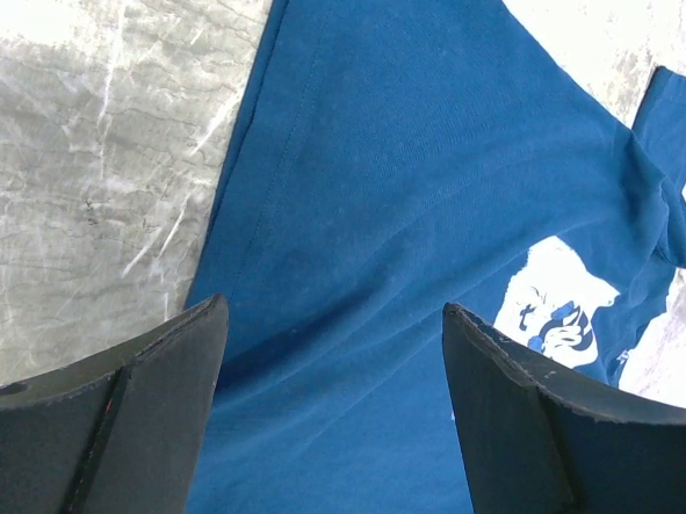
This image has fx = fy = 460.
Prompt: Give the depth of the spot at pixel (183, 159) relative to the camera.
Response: approximately 18.1 centimeters

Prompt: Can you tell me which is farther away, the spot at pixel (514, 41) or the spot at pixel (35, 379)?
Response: the spot at pixel (514, 41)

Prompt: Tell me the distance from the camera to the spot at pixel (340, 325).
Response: approximately 24.4 centimeters

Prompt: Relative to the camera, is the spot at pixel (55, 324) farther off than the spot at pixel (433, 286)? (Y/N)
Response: N

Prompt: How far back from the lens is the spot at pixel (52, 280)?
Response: approximately 16.7 centimeters

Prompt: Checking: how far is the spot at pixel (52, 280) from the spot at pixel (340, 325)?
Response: approximately 13.3 centimeters

